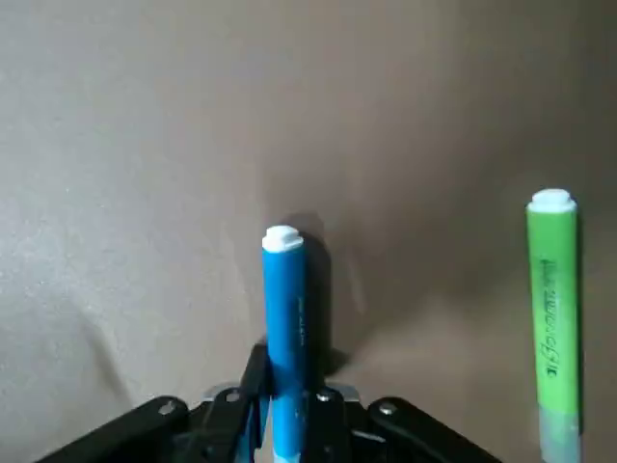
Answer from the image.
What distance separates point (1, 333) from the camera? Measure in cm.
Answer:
Around 14.5 cm.
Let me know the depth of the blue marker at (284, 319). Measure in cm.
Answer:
Around 13.2 cm.
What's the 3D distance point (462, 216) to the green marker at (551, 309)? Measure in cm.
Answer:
Around 5.2 cm.
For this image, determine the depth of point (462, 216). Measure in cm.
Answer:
Around 14.2 cm.
